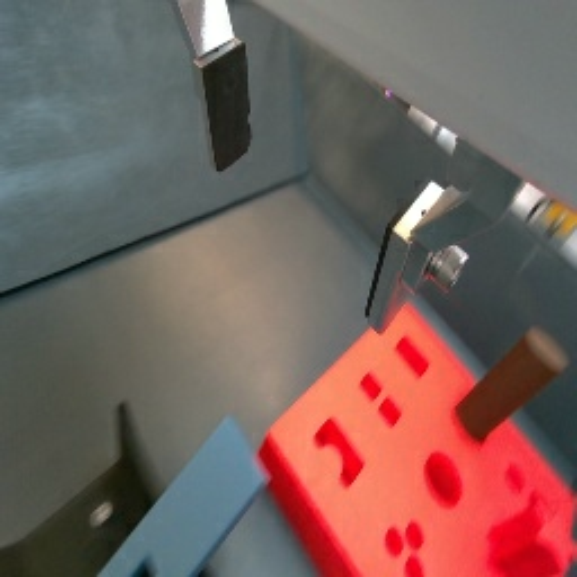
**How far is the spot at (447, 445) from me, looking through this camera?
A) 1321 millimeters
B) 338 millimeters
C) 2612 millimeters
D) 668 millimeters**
B

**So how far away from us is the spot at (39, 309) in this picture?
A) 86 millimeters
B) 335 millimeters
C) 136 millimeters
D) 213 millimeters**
B

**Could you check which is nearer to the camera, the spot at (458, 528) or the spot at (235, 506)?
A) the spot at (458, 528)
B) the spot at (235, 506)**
B

